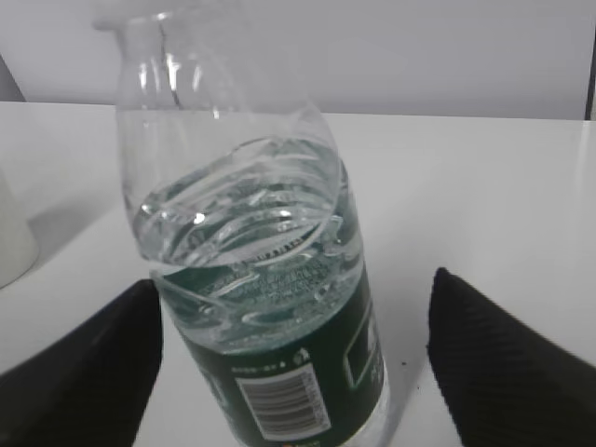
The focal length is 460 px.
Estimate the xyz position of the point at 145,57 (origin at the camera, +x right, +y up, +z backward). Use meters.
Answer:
(-0.178, 0.172, -0.530)

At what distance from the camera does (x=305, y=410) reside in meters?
0.138

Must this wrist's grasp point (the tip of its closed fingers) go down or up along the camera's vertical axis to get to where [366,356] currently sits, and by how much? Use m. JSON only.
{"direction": "down", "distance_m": 0.024}

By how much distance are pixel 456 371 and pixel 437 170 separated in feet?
0.761

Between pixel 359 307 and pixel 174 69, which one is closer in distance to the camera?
pixel 359 307

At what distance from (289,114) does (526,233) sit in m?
0.277

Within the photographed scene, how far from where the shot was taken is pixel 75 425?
7.6cm

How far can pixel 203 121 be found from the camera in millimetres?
486

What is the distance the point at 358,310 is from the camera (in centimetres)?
14.2

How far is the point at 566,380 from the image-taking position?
0.239 feet

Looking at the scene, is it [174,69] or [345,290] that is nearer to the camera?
[345,290]

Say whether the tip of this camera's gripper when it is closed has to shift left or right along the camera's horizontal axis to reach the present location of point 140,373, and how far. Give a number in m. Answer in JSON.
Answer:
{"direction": "left", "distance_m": 0.035}

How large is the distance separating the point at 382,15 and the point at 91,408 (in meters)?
0.373

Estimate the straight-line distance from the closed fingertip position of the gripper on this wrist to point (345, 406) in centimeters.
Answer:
4.8

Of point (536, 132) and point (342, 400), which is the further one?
point (536, 132)

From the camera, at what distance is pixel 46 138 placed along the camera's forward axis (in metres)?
0.528

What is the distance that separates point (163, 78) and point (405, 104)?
0.936 feet

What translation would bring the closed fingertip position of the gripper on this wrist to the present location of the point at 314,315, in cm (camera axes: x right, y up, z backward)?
(0.5, -0.4, -0.4)

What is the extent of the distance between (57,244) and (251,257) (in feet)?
0.921

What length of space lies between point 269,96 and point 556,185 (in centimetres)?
29.6

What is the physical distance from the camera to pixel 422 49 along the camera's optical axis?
1.258ft

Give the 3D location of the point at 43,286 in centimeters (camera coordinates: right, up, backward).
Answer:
(-16.9, -5.3, -30.3)

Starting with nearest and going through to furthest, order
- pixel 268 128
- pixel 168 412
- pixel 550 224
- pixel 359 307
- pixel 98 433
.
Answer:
pixel 98 433 → pixel 359 307 → pixel 168 412 → pixel 550 224 → pixel 268 128

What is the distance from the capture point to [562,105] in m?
0.358

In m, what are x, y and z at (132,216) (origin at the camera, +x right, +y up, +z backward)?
(-0.128, -0.008, -0.352)

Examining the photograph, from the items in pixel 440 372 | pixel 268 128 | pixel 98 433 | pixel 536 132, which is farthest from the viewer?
pixel 268 128

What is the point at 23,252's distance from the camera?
0.320m
